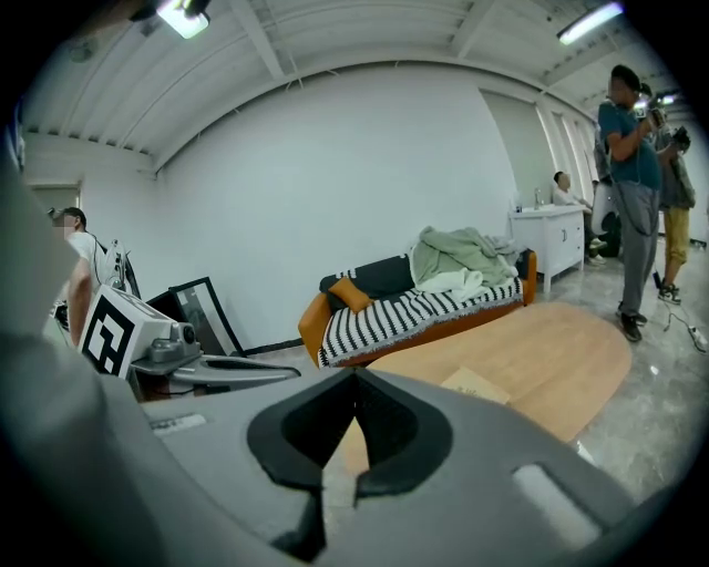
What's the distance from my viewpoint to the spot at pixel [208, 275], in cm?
Its depth is about 152.8 centimetres.
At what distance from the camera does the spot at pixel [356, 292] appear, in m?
Depth: 1.315 metres.
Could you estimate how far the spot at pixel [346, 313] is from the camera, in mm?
About 1289 millimetres.
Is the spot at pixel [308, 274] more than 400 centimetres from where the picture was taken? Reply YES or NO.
NO
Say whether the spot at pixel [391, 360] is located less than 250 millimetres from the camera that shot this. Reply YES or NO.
NO
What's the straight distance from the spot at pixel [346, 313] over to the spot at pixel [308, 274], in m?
Estimated: 0.559 metres.
